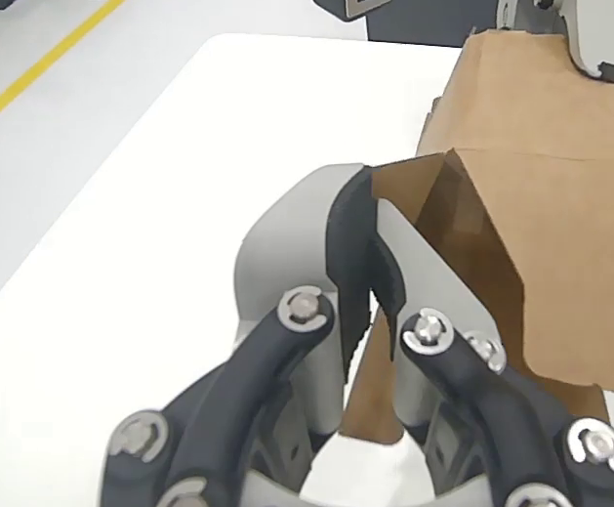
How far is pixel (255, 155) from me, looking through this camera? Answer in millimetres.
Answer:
Approximately 512 millimetres.
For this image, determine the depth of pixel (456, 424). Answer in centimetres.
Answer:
Close to 7.9 centimetres.
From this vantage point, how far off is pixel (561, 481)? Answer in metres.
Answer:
The depth is 0.064 metres.
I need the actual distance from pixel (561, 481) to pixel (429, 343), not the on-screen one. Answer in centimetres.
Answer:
The distance is about 2.9 centimetres.
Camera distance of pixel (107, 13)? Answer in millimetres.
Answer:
2178 millimetres from the camera.
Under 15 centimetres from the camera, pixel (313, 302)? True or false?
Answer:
true
